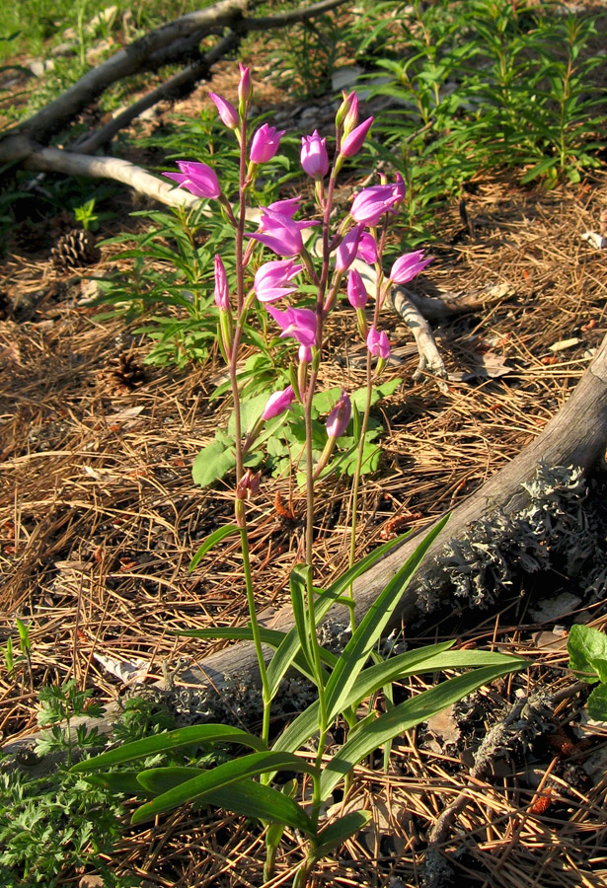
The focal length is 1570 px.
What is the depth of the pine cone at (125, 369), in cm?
113.2
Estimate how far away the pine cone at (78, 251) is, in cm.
147.6
